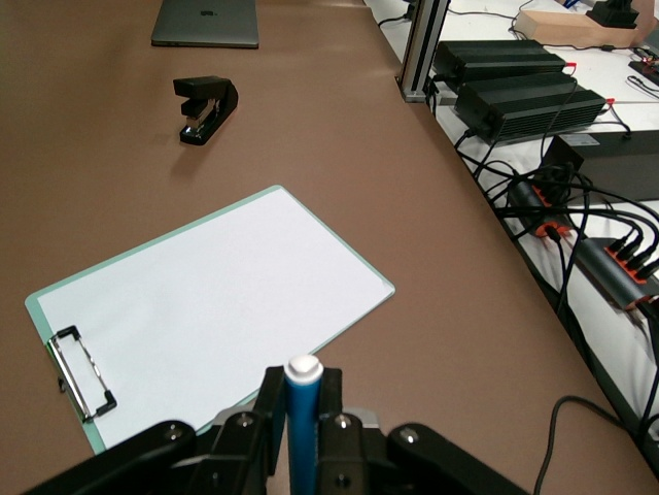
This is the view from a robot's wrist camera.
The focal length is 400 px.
Of the two, the surface at (546, 304) and the surface at (314, 345), the farther is the surface at (546, 304).
Of the two, the surface at (490, 32) and the surface at (273, 378), the farther is the surface at (490, 32).
From where the picture was taken, the surface at (518, 383) is about 15 inches away.
The camera sees the surface at (620, 168) at a depth of 22 inches.
Along the camera's viewing axis, the surface at (482, 221) is 21 inches out.
Between the surface at (490, 32) and the surface at (546, 304), the distance is 36 inches.
